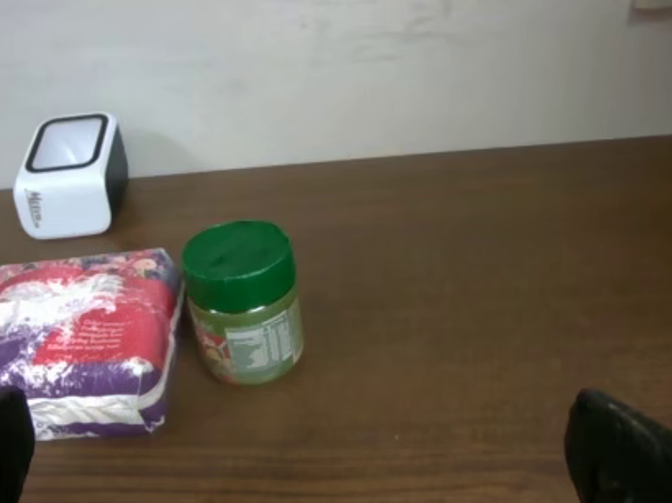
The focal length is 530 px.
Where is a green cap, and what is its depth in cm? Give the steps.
Pixel: (238, 258)
Edge pixels: (186, 277), (292, 256)
Size in the image = sqrt((292 - 186)**2 + (277 - 256)**2) = 108 px
Physical size ~ 6.1 cm
Distance = focal length * physical size / size in the image = 530 * 6.1 / 108 = 29.9 cm
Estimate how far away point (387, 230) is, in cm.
48.4
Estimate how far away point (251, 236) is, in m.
0.324
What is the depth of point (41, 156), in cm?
52.7
